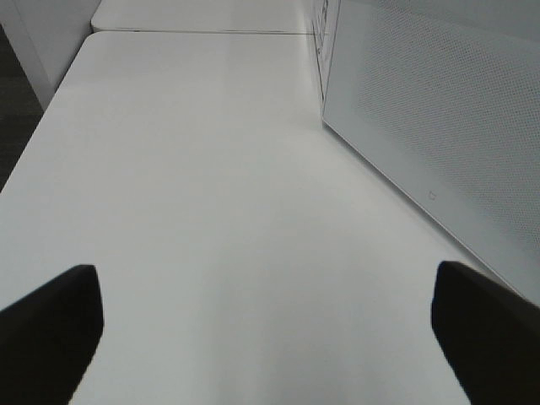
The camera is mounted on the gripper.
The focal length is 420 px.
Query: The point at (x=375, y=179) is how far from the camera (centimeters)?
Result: Close to 47.5 cm.
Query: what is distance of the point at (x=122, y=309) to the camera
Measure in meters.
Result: Around 0.364 m.
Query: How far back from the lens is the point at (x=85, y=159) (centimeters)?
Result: 48.9 cm or so.
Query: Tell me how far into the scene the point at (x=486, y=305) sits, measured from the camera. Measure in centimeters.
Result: Its depth is about 9.6 cm.
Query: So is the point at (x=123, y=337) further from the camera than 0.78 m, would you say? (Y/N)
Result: N
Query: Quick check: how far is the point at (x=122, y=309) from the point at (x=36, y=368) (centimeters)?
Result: That's roughly 29.4 cm.
